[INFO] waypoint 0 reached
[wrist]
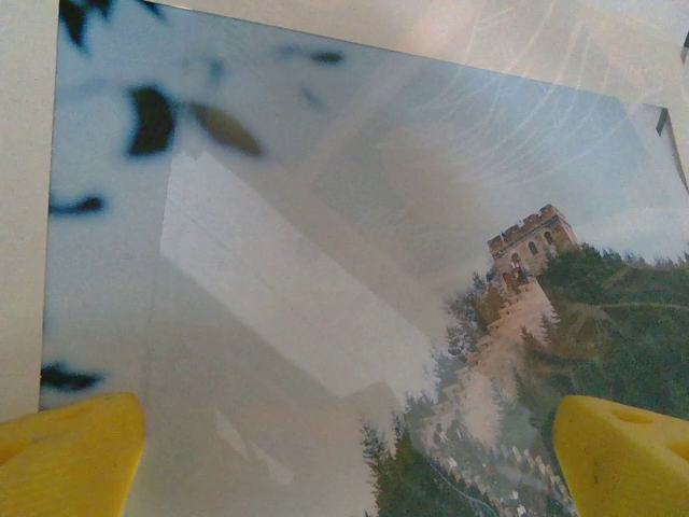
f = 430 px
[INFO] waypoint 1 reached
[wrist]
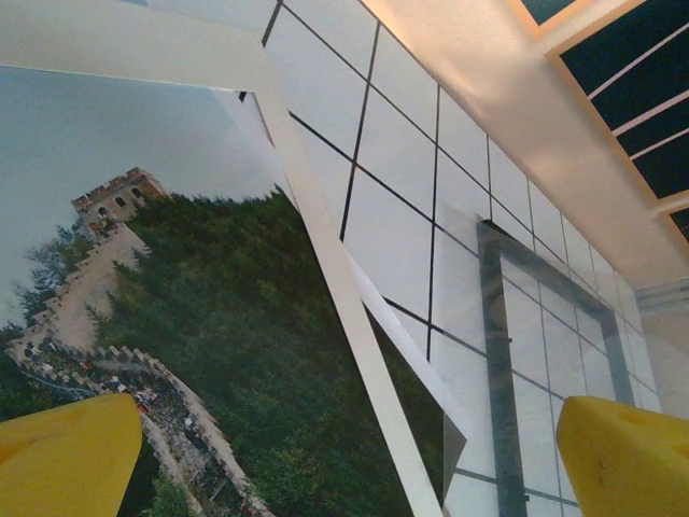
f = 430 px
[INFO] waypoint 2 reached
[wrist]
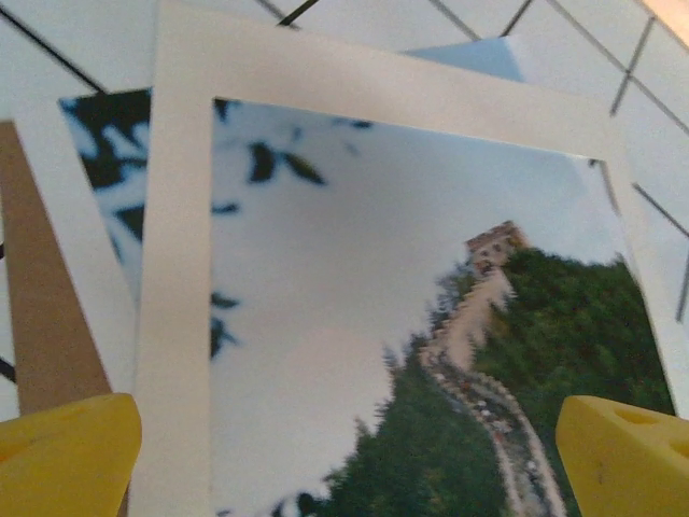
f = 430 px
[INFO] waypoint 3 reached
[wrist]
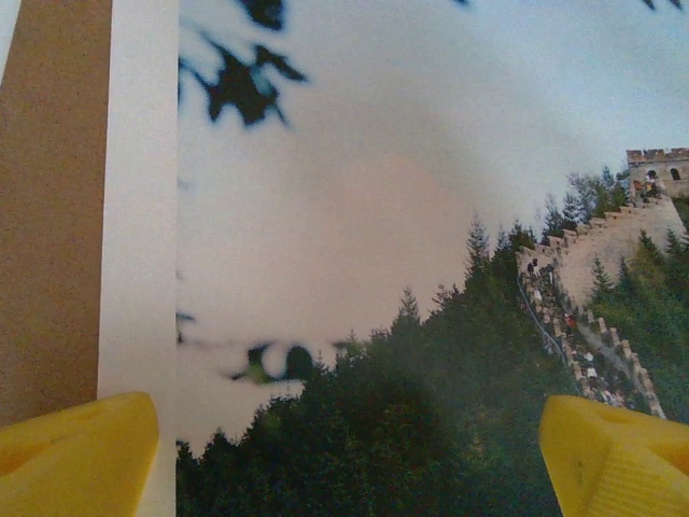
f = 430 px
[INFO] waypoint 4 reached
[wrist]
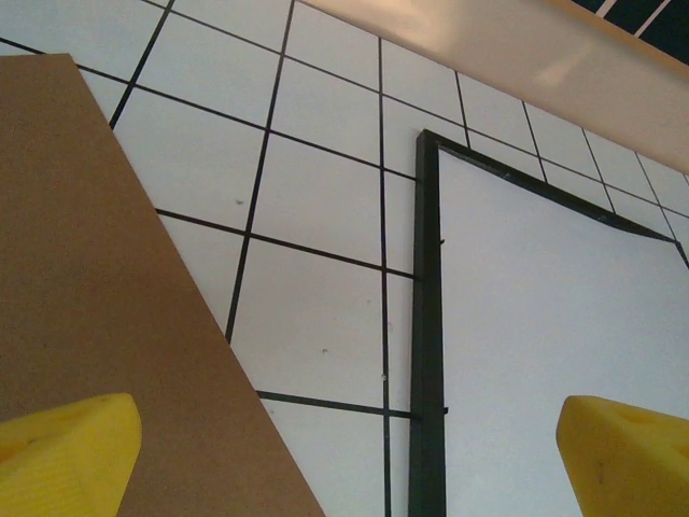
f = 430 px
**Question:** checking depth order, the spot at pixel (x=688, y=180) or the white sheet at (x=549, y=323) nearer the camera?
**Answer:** the white sheet at (x=549, y=323)

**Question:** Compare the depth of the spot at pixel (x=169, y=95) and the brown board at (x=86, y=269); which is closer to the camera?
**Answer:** the brown board at (x=86, y=269)

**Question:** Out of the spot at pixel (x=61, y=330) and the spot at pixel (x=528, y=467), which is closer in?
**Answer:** the spot at pixel (x=61, y=330)

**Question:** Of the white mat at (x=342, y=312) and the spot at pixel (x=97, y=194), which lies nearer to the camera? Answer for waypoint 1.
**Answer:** the spot at pixel (x=97, y=194)

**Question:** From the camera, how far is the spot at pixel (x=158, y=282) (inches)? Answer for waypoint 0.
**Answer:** 4.2 inches

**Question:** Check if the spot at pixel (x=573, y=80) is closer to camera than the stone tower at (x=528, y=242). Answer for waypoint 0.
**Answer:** no

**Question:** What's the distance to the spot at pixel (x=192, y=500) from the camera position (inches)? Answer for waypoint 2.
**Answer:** 5.8 inches

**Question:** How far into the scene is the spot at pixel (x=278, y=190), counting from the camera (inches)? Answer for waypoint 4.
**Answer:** 12.0 inches

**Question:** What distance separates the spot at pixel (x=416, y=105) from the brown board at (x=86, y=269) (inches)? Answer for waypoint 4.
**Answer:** 13.2 inches

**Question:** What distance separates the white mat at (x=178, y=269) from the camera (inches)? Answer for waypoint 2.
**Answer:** 6.6 inches

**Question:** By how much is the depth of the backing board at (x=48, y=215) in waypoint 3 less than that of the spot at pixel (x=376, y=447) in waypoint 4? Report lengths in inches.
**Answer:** 5.6 inches

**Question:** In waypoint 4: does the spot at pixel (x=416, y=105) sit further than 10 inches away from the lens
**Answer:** yes

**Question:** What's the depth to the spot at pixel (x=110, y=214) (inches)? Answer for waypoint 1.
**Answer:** 7.7 inches

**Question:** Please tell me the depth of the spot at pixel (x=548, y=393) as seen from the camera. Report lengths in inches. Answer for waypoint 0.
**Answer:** 5.6 inches

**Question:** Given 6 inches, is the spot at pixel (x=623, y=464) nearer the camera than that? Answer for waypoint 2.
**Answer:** yes

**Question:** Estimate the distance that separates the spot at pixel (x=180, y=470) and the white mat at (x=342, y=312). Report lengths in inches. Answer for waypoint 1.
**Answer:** 5.1 inches

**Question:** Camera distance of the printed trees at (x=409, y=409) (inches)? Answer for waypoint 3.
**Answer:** 4.5 inches

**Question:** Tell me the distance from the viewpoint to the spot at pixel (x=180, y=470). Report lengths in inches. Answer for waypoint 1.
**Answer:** 7.2 inches

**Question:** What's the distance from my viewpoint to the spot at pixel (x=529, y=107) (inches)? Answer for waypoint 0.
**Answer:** 6.8 inches

